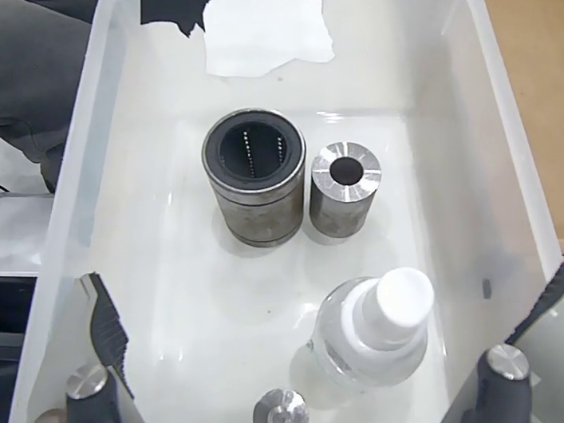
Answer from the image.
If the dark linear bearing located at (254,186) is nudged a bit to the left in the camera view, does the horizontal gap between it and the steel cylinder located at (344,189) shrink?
no
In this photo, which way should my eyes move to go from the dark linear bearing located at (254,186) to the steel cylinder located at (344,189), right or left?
right
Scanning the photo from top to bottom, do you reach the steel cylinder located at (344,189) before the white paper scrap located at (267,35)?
no
